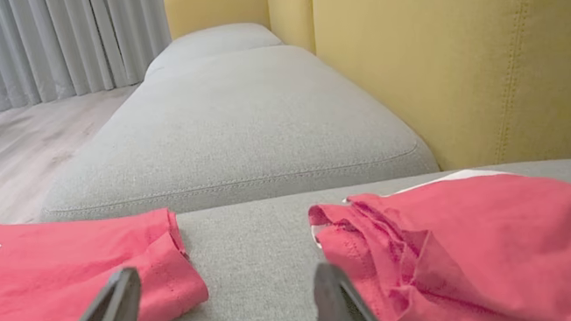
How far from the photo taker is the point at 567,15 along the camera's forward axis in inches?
19.27

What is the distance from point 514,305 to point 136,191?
464mm

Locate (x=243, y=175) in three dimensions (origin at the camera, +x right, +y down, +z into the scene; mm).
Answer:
(-54, 19, 551)

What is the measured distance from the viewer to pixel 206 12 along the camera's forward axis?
105.51 inches

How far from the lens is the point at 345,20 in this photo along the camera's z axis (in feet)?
3.612

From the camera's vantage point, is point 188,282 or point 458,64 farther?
point 458,64

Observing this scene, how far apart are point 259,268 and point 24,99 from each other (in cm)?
386.2

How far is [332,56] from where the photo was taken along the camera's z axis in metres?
1.280

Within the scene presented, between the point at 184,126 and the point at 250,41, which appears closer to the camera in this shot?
the point at 184,126

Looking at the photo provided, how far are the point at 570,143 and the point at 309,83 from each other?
0.449 metres

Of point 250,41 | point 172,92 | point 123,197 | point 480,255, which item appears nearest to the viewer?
point 480,255

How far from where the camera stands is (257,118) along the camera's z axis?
670 mm

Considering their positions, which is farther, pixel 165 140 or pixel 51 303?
pixel 165 140

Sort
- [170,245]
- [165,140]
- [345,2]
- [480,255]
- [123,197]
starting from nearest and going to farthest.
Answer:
1. [480,255]
2. [170,245]
3. [123,197]
4. [165,140]
5. [345,2]

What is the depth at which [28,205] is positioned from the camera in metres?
1.429

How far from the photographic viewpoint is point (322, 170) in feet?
1.819

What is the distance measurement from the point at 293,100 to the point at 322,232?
0.529 meters

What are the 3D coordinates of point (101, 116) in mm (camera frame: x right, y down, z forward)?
(-1135, -279, 2627)

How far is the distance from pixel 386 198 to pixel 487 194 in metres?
0.057

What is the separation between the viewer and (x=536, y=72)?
20.19 inches

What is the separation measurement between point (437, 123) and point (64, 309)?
544 millimetres

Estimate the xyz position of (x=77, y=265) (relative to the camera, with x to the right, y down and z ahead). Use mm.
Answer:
(-143, 71, 275)

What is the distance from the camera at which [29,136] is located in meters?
2.422
